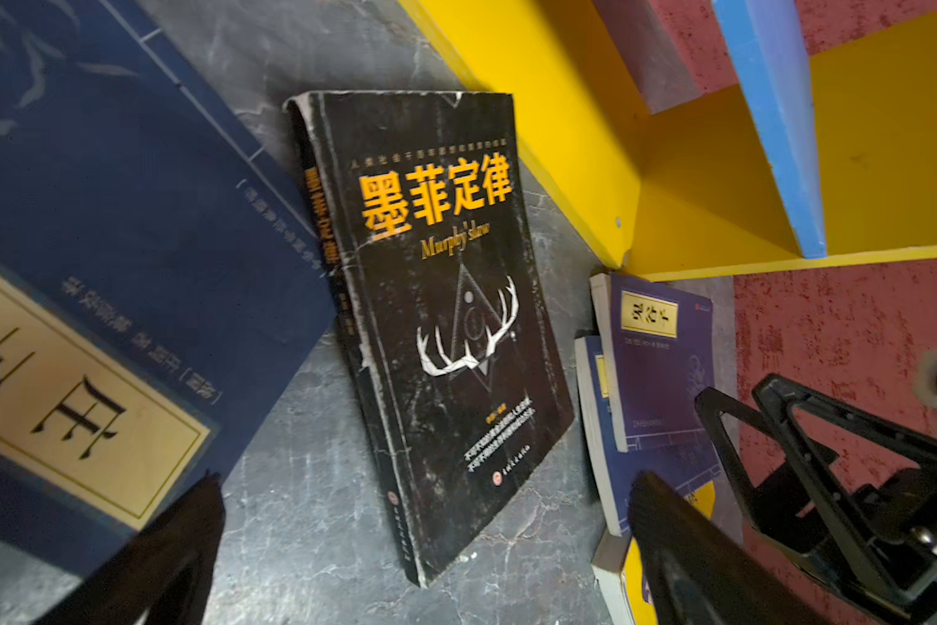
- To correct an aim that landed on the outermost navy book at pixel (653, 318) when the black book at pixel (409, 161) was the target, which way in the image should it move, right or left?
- Left.
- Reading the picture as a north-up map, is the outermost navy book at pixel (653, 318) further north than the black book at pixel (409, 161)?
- No.
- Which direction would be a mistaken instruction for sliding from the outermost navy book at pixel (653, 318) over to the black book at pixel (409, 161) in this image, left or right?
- Right.
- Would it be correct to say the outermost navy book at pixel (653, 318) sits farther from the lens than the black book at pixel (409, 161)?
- Yes.
